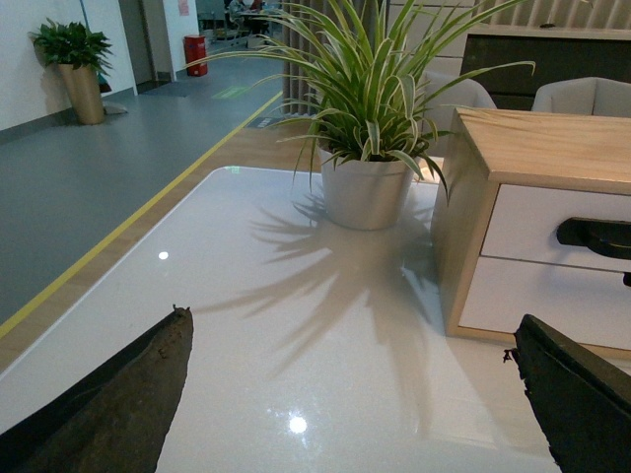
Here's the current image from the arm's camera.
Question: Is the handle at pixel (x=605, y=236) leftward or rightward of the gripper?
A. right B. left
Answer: A

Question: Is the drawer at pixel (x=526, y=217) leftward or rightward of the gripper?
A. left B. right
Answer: B

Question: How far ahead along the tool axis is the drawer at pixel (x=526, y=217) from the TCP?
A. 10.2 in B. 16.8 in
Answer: A

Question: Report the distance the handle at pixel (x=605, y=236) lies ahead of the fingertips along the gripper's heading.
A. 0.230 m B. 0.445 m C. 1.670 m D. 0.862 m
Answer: A

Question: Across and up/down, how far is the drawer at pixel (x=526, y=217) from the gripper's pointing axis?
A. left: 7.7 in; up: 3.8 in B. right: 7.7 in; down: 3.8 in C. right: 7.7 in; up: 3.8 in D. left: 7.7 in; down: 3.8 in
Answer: B

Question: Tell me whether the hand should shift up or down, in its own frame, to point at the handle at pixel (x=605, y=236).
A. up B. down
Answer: B

